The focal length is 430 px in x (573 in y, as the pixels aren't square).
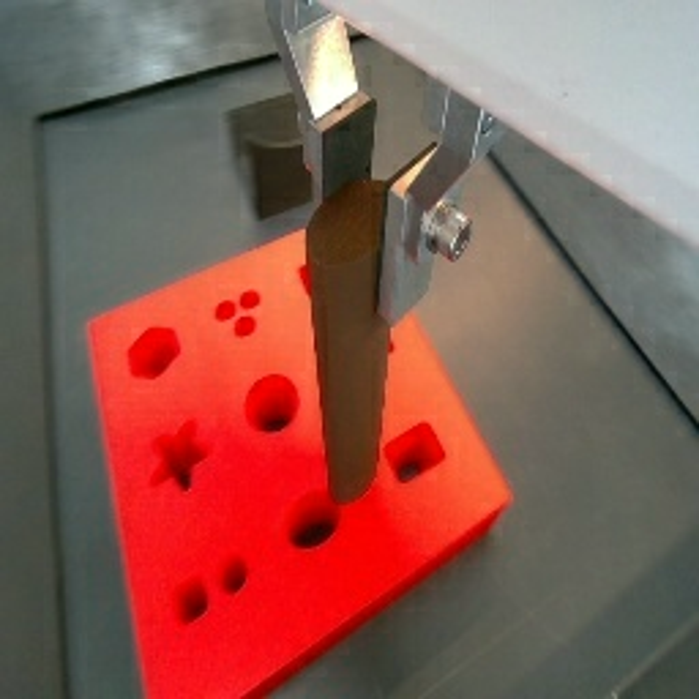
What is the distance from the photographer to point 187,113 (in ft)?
1.748

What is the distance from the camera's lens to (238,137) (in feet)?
1.583

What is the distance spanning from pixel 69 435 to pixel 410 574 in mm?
274

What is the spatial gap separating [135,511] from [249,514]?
0.232 feet

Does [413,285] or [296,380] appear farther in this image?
[296,380]

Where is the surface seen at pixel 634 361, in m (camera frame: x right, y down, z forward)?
(0.269, 0.006, 0.388)

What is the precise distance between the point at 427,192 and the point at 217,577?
0.213m

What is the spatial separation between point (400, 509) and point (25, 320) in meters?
0.334

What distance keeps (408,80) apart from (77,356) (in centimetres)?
47.7

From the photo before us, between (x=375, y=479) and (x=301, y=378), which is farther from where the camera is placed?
(x=301, y=378)

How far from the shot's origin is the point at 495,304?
0.412 meters

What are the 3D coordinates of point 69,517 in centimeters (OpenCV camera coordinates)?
(-19.7, 9.0, 30.7)

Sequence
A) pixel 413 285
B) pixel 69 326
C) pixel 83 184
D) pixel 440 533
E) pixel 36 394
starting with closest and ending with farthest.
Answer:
pixel 413 285 → pixel 440 533 → pixel 36 394 → pixel 69 326 → pixel 83 184

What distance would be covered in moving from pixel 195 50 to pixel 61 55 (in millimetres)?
155

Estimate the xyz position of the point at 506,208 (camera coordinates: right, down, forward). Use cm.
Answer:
(18.4, -12.0, 47.4)

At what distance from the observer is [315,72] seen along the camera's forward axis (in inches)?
4.56

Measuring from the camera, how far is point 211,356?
31.4 cm

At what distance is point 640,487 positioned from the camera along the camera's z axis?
33.4 cm

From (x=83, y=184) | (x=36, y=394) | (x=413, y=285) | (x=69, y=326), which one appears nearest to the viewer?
(x=413, y=285)

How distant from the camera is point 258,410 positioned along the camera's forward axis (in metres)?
0.319

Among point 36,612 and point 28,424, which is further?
point 28,424

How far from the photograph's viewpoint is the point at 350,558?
0.256m

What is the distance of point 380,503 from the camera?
0.270 meters
